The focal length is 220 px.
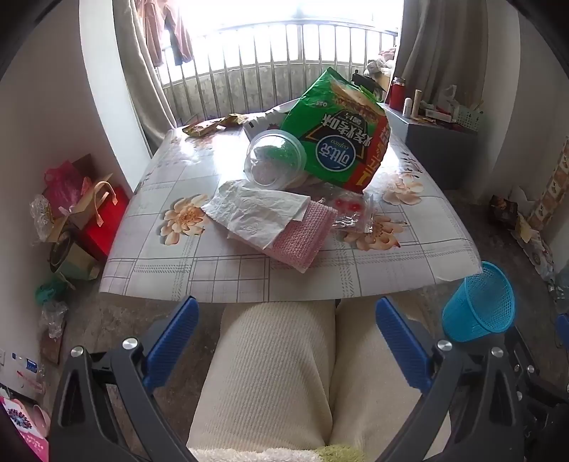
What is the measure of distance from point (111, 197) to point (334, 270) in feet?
3.517

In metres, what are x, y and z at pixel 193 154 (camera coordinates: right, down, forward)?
(-0.213, -0.200, 0.458)

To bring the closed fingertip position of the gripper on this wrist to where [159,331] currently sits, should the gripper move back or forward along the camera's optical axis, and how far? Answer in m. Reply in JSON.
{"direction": "back", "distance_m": 0.057}

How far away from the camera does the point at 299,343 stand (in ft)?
0.639

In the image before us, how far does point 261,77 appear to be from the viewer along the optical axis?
63.42 inches

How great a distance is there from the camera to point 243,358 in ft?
0.607

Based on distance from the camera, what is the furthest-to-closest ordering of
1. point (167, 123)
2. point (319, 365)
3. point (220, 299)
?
point (167, 123) > point (220, 299) > point (319, 365)

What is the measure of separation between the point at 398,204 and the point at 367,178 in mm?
64

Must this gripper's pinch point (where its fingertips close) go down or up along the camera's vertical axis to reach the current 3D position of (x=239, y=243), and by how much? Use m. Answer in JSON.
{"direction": "up", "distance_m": 0.029}

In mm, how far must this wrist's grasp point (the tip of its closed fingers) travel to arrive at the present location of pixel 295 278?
102

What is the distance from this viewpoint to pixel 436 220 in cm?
26.6

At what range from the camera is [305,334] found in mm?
202

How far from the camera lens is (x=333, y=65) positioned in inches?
59.28

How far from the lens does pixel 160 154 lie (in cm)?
49.7

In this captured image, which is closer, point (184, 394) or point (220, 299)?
point (220, 299)

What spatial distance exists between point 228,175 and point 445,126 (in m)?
1.072

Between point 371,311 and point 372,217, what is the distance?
119 millimetres

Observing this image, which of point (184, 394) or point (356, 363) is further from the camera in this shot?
point (184, 394)

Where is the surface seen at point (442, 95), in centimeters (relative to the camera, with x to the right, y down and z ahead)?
(89.0, -81.0, 78.1)

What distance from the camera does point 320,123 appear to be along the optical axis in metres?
0.283

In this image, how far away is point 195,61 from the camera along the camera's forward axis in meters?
1.395

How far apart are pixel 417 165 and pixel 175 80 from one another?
2.248 m

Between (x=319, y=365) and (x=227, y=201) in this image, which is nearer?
(x=319, y=365)

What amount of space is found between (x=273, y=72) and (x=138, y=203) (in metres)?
1.918

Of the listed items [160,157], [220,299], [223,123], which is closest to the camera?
[220,299]

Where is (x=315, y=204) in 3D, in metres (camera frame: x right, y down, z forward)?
(0.035, -0.039, 0.241)

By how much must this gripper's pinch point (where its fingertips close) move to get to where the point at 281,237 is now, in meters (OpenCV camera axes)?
(-0.002, -0.037, 0.096)
